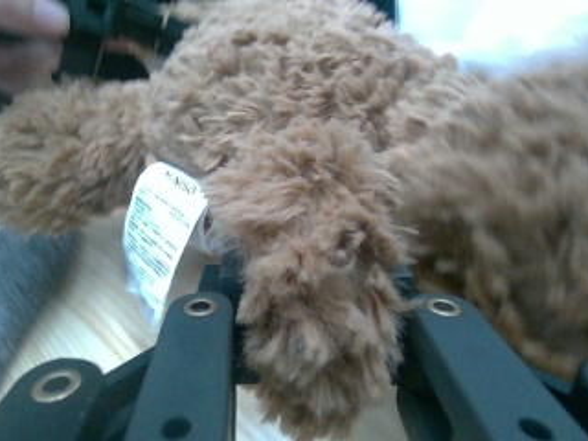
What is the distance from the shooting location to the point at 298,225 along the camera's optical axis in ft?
0.254

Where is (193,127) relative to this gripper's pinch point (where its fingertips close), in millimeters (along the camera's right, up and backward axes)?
(-34, 38, -20)

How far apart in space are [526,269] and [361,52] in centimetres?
6.9

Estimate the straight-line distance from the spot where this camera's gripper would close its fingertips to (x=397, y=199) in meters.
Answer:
0.036

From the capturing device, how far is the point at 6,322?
0.653ft

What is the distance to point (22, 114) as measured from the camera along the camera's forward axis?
0.179 meters

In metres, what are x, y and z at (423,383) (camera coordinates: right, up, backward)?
(0.023, -0.029, -0.073)

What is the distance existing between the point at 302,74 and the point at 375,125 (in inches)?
1.15

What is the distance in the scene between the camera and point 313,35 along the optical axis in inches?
4.82

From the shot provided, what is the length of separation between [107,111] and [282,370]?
0.533 feet

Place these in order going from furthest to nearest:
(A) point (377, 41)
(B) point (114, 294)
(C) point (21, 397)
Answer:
1. (B) point (114, 294)
2. (A) point (377, 41)
3. (C) point (21, 397)

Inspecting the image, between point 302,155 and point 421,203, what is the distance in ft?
0.094

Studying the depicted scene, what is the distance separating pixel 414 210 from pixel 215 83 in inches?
3.18

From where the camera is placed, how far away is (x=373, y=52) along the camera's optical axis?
0.364 feet

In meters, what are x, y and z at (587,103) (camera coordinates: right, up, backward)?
(0.059, 0.023, -0.084)

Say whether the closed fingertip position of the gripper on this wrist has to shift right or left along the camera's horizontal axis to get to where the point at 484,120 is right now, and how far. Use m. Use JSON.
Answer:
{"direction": "right", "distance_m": 0.041}

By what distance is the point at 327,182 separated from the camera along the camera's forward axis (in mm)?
82

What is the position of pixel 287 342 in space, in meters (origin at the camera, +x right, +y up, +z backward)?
(-0.001, -0.022, -0.071)

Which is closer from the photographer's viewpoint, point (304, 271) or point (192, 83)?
point (304, 271)

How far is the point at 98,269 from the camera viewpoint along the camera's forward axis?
22.0 centimetres

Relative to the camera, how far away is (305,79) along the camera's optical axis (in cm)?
11.4

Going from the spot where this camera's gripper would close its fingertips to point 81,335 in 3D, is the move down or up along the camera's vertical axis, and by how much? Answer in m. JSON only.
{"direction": "down", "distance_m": 0.049}

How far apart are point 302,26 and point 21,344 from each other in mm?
193

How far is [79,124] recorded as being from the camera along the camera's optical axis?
0.594 feet

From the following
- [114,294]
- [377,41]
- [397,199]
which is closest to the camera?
[397,199]

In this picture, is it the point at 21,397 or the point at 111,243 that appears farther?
the point at 111,243
